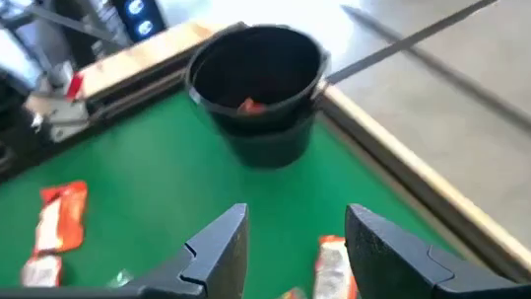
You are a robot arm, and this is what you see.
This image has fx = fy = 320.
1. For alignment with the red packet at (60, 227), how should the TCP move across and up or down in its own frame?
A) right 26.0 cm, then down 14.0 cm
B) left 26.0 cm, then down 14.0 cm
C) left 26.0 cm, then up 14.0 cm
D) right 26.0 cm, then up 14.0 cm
B
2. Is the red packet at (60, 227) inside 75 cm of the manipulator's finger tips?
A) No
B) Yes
B
